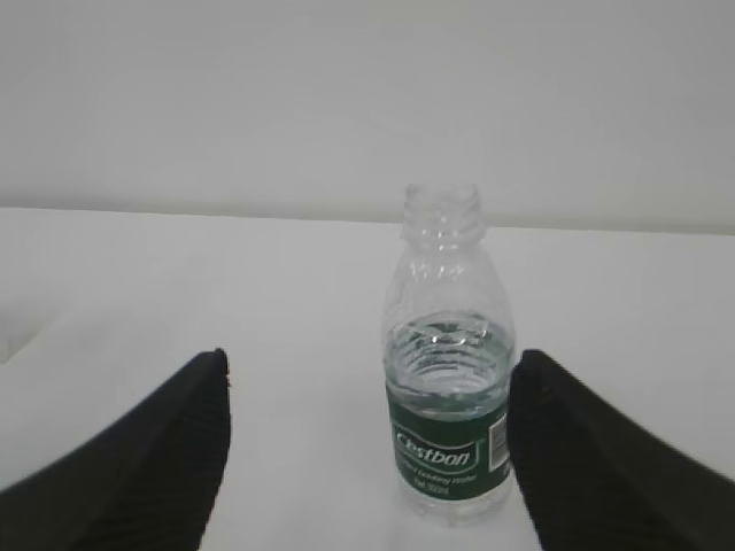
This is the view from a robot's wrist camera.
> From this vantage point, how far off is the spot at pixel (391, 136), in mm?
523 millimeters.
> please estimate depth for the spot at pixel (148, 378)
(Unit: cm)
38.6 centimeters.
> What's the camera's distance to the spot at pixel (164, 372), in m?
0.389 meters.
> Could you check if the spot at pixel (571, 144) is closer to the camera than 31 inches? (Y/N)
Y.
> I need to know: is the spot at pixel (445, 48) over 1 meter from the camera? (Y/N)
N.
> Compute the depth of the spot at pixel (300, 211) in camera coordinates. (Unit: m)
0.599 meters.
